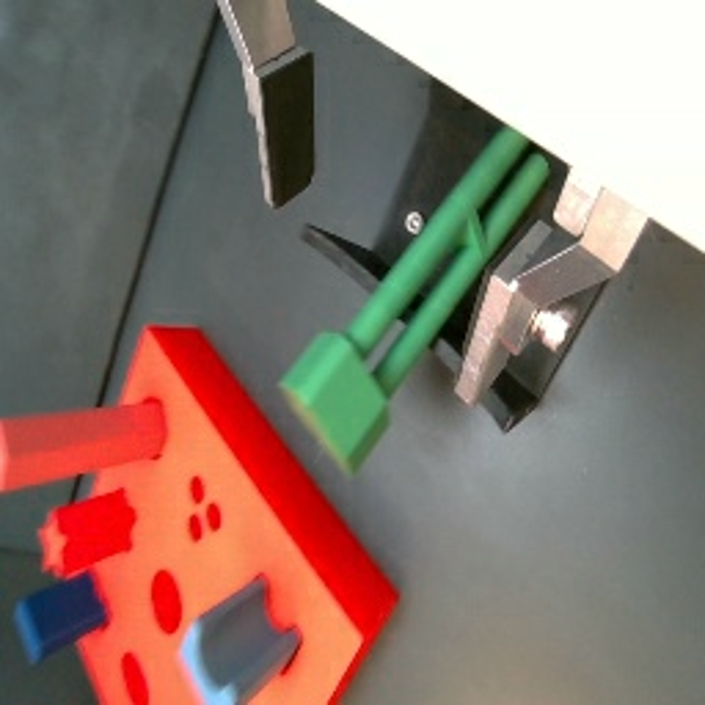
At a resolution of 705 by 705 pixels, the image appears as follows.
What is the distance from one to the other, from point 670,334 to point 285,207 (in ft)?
0.791

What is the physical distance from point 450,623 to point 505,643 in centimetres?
3.1

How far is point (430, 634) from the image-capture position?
0.261m

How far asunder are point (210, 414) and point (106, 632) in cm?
18.9

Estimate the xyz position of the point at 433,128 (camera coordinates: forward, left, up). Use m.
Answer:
(0.252, -0.052, 0.100)

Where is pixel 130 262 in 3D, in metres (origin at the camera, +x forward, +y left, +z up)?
(0.399, 0.199, 0.064)

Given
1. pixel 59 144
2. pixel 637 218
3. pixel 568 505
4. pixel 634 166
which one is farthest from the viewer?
pixel 59 144

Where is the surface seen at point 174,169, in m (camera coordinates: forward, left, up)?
(0.382, 0.151, 0.124)

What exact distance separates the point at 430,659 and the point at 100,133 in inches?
15.43

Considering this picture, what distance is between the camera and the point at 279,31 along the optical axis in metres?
0.120

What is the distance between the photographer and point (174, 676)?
0.310 meters

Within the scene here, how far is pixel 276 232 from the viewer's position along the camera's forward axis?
1.059ft

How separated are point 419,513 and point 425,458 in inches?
1.03

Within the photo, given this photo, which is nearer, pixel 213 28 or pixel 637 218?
pixel 637 218

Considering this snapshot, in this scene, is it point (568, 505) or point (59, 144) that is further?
point (59, 144)

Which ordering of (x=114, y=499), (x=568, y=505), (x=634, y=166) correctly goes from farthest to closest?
(x=114, y=499) → (x=568, y=505) → (x=634, y=166)

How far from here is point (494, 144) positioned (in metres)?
0.199

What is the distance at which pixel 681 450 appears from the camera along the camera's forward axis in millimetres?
198

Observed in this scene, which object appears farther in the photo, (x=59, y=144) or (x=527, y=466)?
(x=59, y=144)

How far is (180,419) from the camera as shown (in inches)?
11.99

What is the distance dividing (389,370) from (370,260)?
0.074 metres

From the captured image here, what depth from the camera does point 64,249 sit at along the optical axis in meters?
0.384

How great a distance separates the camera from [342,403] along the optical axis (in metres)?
0.166
